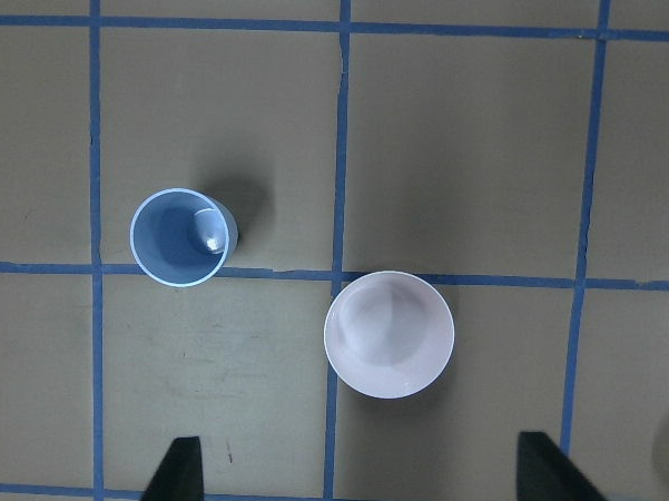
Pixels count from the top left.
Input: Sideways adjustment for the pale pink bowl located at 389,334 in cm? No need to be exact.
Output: right 6 cm
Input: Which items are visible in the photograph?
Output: A blue cup, a pale pink bowl and dark gripper tips.
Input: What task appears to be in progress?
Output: Possibly picking up or moving tableware.
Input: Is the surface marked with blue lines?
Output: Yes, it is.
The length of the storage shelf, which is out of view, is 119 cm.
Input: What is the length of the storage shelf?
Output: The storage shelf is 119 cm long.
